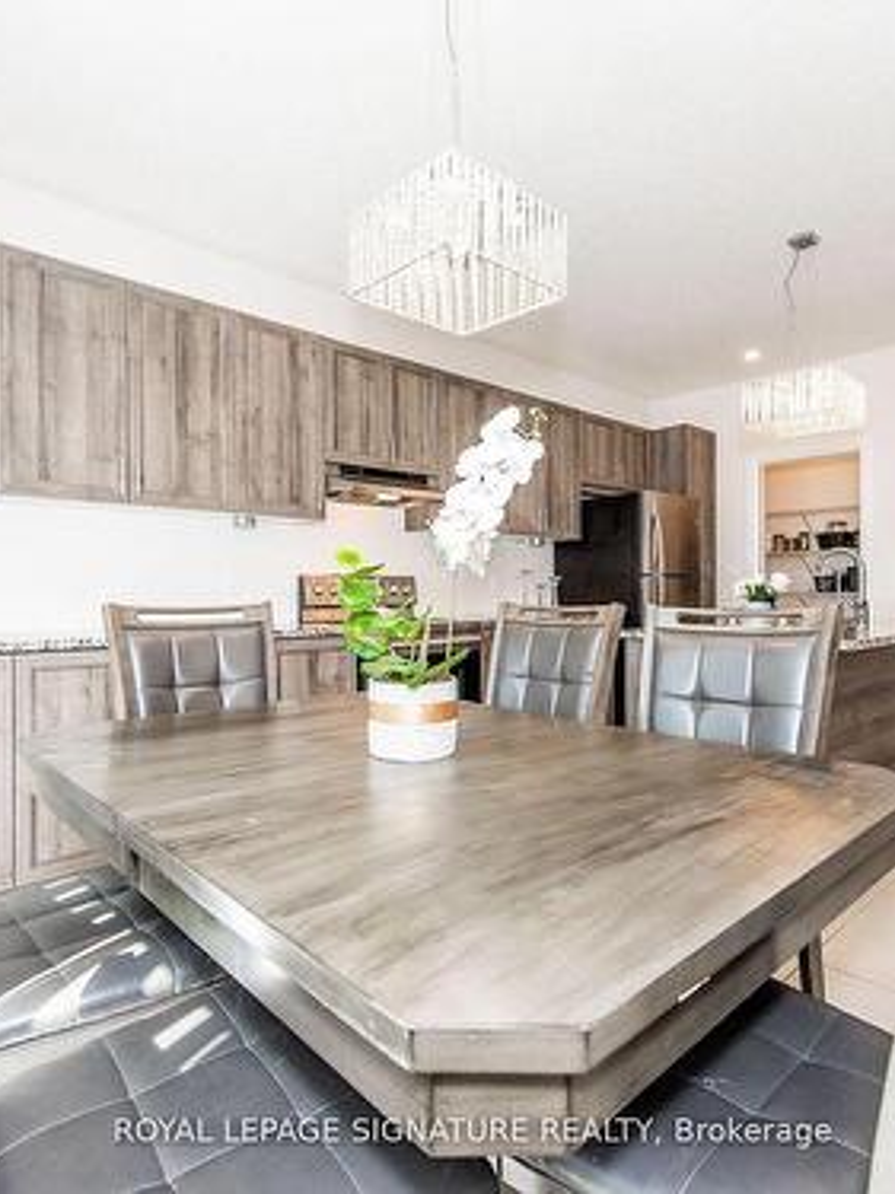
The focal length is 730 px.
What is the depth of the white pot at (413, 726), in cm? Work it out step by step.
Opposite edges: (366, 722), (459, 722)
Actual size ≈ 17.9 cm
Size in pixels = 459 − 366 = 93 px
Depth = focal length × actual size / size in pixels = 730 × 17.9 / 93 = 140.5 cm
